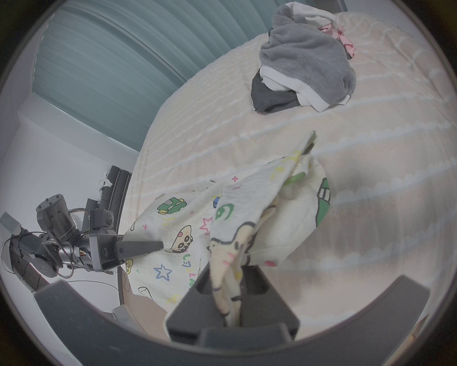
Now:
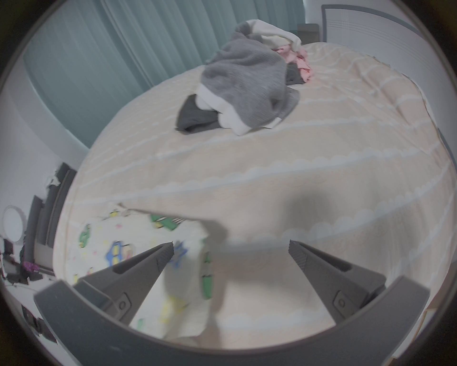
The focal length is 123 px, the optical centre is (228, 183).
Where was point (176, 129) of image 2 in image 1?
[254, 110]
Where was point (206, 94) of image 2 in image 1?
[277, 76]
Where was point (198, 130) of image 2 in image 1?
[278, 109]
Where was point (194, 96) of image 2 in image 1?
[260, 78]
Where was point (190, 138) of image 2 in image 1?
[272, 117]
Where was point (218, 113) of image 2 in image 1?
[296, 93]
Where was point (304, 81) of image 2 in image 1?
[351, 57]
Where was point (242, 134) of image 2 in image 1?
[322, 111]
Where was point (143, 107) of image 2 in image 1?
[190, 99]
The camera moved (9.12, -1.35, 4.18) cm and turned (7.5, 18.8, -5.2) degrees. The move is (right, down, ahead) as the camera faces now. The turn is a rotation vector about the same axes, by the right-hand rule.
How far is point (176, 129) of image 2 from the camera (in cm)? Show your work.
Match in image 1: (254, 110)
Lens distortion: too large to triangulate
Estimated depth ~ 21.9 cm
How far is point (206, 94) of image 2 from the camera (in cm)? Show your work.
Match in image 1: (277, 76)
Lens distortion: too large to triangulate
Estimated depth ~ 20.3 cm
